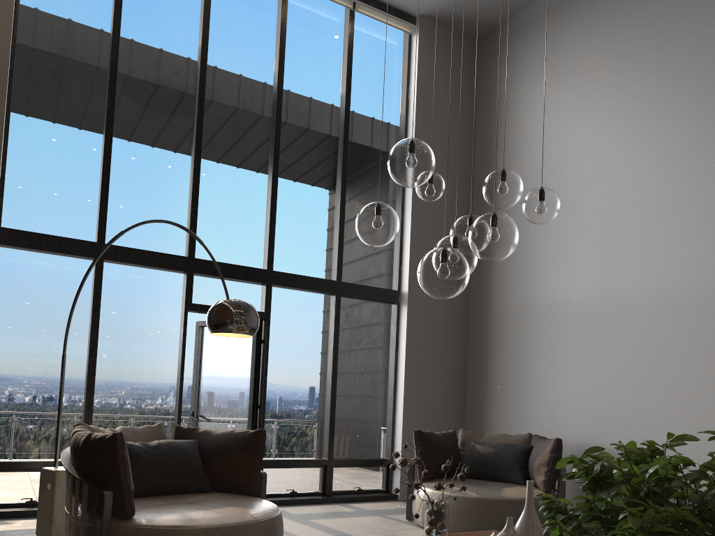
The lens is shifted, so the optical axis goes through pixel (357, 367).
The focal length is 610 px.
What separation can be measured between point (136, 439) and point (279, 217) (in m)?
3.32

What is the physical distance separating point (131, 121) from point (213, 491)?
3.85m

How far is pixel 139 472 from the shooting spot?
162 inches

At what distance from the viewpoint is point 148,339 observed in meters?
6.07

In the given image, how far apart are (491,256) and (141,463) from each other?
2.71 metres

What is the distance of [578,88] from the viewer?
654 cm

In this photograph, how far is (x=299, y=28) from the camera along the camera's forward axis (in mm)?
7022

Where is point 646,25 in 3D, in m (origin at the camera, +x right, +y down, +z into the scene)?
(2.78, -3.28, 5.87)

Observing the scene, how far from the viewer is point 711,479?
0.50m

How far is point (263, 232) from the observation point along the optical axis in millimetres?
6726

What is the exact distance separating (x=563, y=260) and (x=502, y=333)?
1143 millimetres

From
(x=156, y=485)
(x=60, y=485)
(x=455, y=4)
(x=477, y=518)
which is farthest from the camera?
(x=455, y=4)

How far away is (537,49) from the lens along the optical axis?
709 cm

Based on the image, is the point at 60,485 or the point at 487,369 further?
the point at 487,369

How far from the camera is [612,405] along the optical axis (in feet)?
19.4

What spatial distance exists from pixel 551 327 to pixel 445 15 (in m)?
4.16

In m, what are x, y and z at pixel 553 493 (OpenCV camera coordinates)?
(1.80, 1.16, 5.62)

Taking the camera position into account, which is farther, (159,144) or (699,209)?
(159,144)

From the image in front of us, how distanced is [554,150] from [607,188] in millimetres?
938

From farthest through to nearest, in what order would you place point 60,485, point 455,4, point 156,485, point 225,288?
point 455,4 > point 60,485 > point 156,485 > point 225,288

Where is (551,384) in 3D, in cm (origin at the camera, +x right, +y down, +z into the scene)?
(208, 18, 657)

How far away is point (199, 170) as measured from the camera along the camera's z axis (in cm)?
627

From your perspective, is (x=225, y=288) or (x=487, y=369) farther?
(x=487, y=369)
